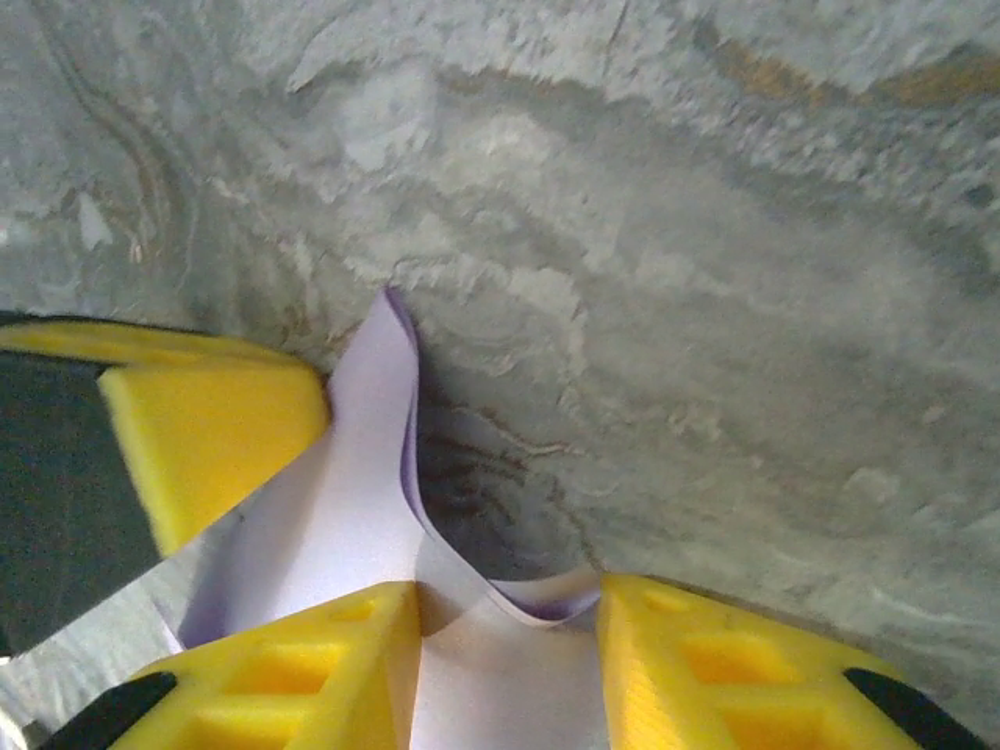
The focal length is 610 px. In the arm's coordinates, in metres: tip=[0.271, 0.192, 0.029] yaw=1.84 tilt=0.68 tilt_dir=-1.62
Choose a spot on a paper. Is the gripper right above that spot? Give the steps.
Paper: pixel (338, 524)
Where the gripper would land: (565, 560)
Error right in the image ≈ -0.051 m
Error up in the image ≈ -0.005 m (measured in the arm's xy plane; from this camera angle, the point appears above the landing spot)
Image right, in the arm's axes = (cos(yaw), sin(yaw)) = (cos(1.84), sin(1.84)) = (-0.266, 0.964)
Image up, in the arm's axes = (-sin(yaw), cos(yaw)) = (-0.964, -0.266)
Move = error right × image right + error up × image up = -0.051 × (-0.266, 0.964) + (-0.005) × (-0.964, -0.266) = (0.018, -0.048) m
Target = tip + move = (0.271, 0.192) + (0.018, -0.048) = (0.289, 0.144) m
Distance to move = √(0.018² + (-0.048)²) = 0.051 m
Lined up (within 0.02 m)? 0.051 ≥ 0.02, so no
